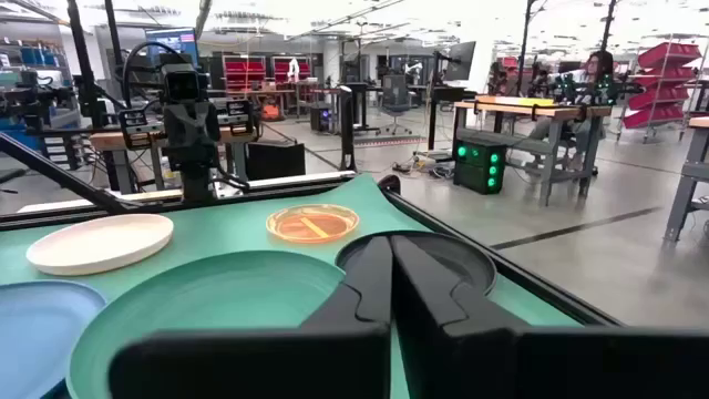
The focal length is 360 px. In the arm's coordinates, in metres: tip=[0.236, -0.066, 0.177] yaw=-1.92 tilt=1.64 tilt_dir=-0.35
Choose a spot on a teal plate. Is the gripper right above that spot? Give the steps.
Teal plate: pixel (199, 305)
Where the gripper would land: below the image
Offset right in the image ~ -0.184 m
Offset up in the image ~ 0.248 m
Image right, in the arm's axes = (cos(yaw), sin(yaw)) = (cos(-1.92), sin(-1.92)) = (-0.342, -0.940)
Image up, in the arm's axes = (-sin(yaw), cos(yaw)) = (0.940, -0.342)
Move = offset right * image right + offset up * image up = -0.184 * (-0.342, -0.940) + 0.248 * (0.940, -0.342) = (0.296, 0.088) m
New position = tip + move = (0.236, -0.066) + (0.296, 0.088) = (0.532, 0.022) m
Distance to move = sqrt(0.296**2 + 0.088**2) = 0.309 m
Lined up (within 0.02 m)? 0.309 >= 0.02, so no
